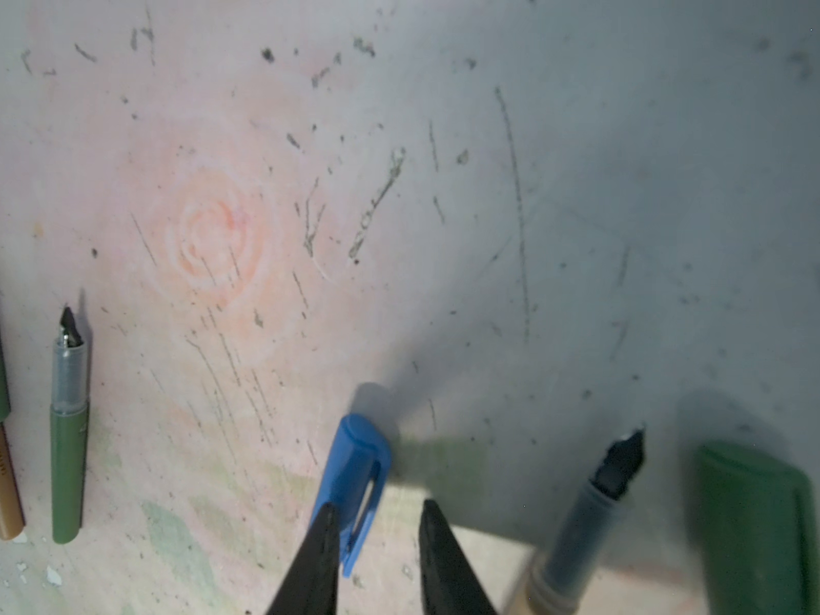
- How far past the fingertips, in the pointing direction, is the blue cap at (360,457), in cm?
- That'd be 0.8 centimetres.
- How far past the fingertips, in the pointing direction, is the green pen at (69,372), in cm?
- That'd be 5.0 centimetres.
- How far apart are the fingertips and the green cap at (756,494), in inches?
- I'd put it at 3.1 inches.
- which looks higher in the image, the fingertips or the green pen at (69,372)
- The green pen at (69,372) is higher in the image.
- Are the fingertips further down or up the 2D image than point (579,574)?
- In the 2D image, the fingertips appear further up.
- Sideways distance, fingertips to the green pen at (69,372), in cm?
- From here, 12.0 centimetres left.
